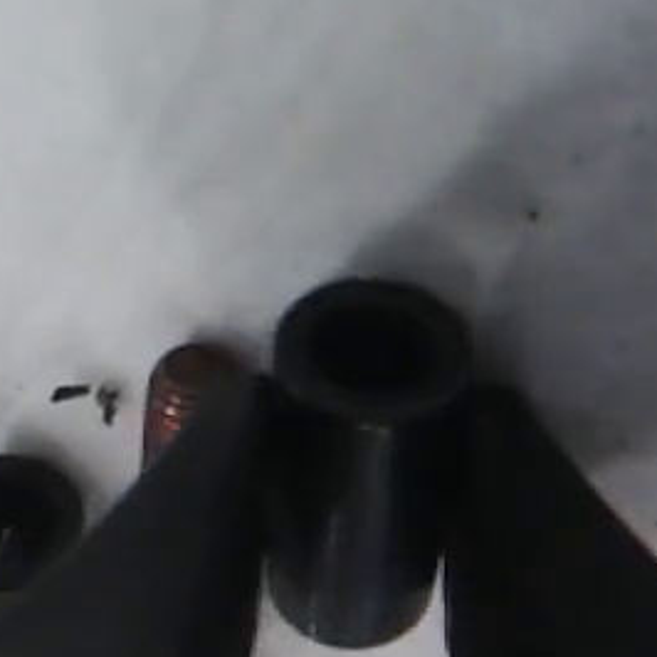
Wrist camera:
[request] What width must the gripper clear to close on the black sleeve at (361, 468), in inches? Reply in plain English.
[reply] 0.6 inches
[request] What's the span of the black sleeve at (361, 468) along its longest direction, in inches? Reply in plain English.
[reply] Somewhere around 1.4 inches.
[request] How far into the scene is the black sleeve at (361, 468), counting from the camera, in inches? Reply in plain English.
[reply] Somewhere near 4.0 inches.
